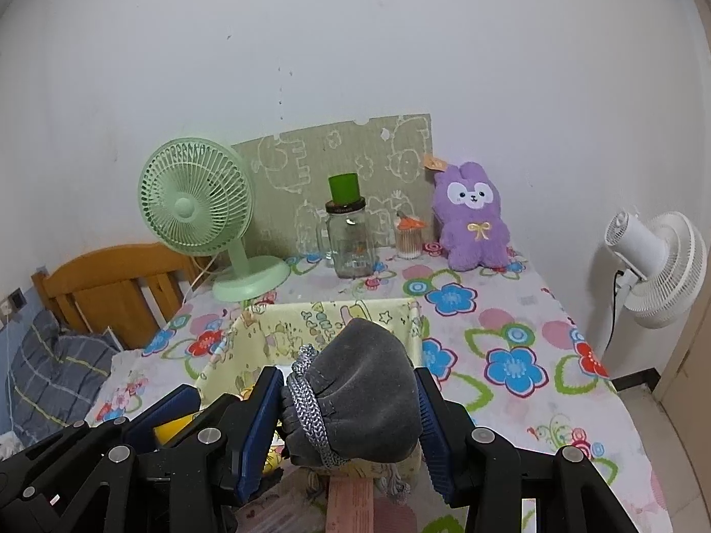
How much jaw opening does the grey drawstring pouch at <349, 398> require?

4.8 cm wide.

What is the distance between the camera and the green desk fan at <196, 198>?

Approximately 44.1 cm.

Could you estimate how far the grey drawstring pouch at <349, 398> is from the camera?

Maybe 10.3 cm.

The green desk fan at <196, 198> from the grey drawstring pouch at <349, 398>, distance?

Approximately 45.4 cm.

